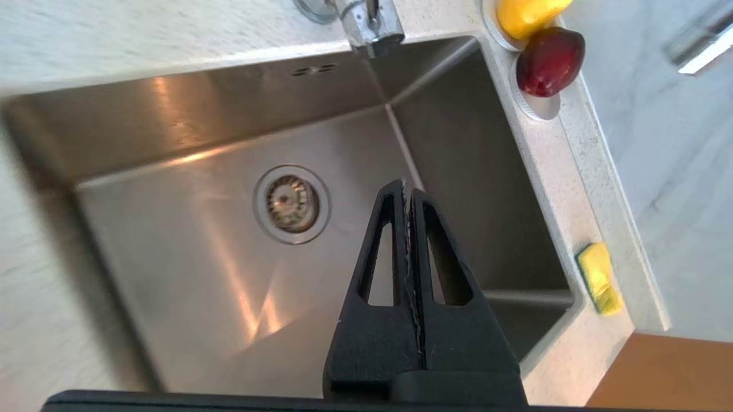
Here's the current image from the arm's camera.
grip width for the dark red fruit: 3.0in
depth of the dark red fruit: 18.7in
